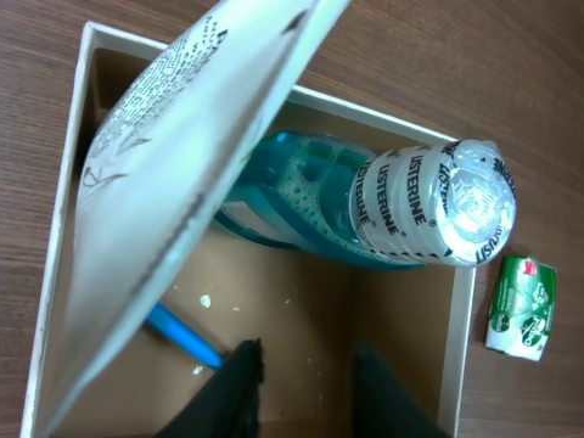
<question>If I want the fingers aimed exactly at the blue Listerine mouthwash bottle at (411, 207), how do I shift them without going forward? Measure in centimeters. Just the number. Use signs: + is right and up.</question>
<answer>2.5, 3.4</answer>
<question>Measured only along the gripper's pointing direction, how far away from the fingertips is the blue Listerine mouthwash bottle at (411, 207)? Measure in centimeters. Just the number.</question>
<answer>1.3</answer>
